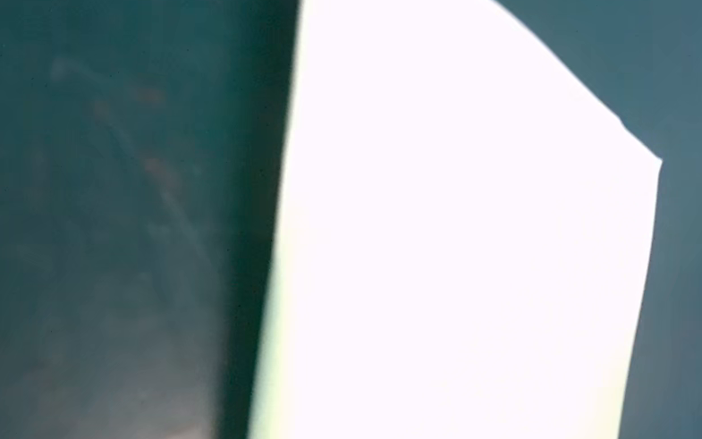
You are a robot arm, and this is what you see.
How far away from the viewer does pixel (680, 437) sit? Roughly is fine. About 6 inches
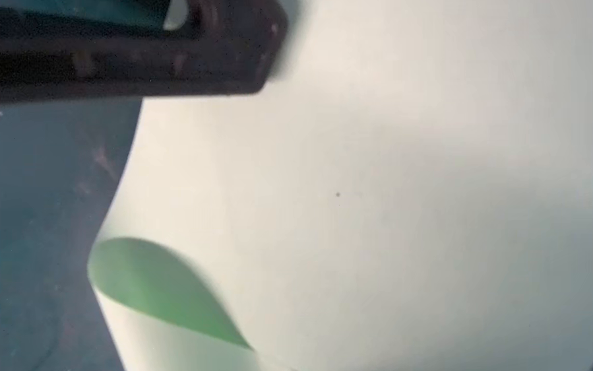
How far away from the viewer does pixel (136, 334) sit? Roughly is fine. About 4 inches
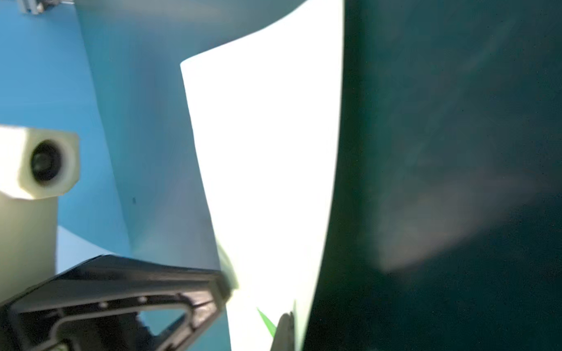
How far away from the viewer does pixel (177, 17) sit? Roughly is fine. About 6 inches
